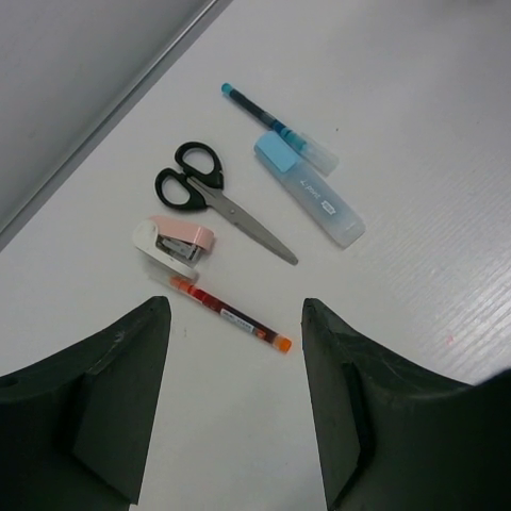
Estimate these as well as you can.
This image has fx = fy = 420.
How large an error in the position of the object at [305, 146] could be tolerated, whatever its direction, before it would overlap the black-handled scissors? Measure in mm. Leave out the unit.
43
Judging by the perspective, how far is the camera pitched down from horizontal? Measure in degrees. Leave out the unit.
62
